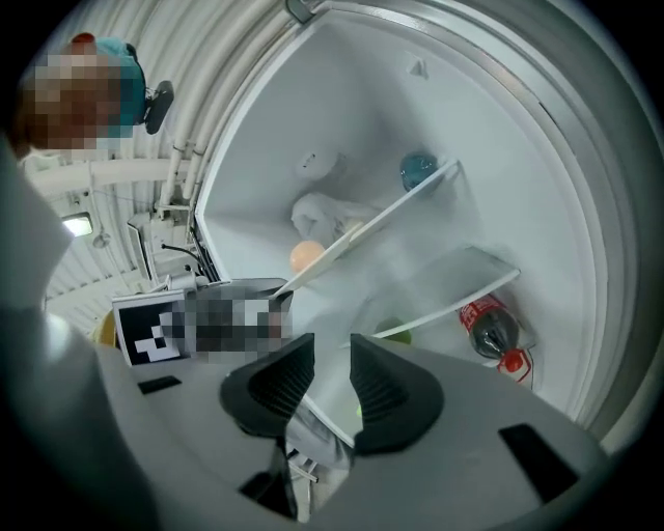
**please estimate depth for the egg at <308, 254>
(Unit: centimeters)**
Its depth is about 19.0 centimeters.

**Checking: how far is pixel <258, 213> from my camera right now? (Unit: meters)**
I'd estimate 0.382 meters.

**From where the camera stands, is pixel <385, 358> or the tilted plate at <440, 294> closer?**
pixel <385, 358>

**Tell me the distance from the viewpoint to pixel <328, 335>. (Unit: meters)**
Maybe 0.367 meters.

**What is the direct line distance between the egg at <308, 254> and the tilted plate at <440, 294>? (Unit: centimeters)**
Just about 48.7 centimeters.

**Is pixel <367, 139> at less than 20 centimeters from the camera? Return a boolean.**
false

